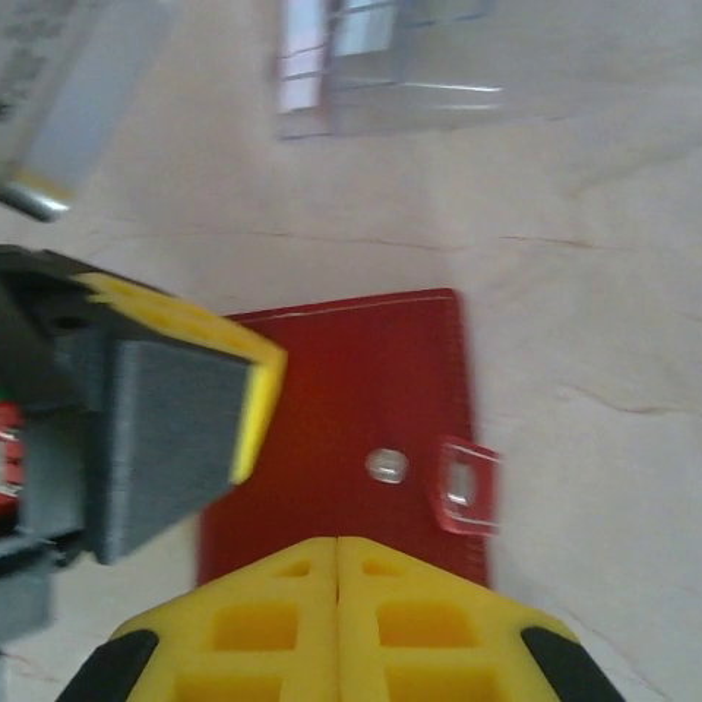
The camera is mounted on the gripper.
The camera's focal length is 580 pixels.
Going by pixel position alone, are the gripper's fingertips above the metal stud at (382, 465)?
Nope.
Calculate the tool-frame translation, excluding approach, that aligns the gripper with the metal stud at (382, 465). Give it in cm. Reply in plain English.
In the tool frame, pointing the fingers straight at the metal stud at (382, 465) calls for a shift of 1.4 cm to the right and 3.4 cm down.
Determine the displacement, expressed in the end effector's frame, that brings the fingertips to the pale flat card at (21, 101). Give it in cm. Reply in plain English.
In the end effector's own frame, reaching the pale flat card at (21, 101) takes a move of 5.0 cm to the left, 6.8 cm up and 3.0 cm forward.
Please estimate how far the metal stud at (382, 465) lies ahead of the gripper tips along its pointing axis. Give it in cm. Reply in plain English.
Projected onto the approach axis, the distance from the fingertips to the metal stud at (382, 465) comes to 7.2 cm.
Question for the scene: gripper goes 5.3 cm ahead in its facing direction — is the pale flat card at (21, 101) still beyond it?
Nope.
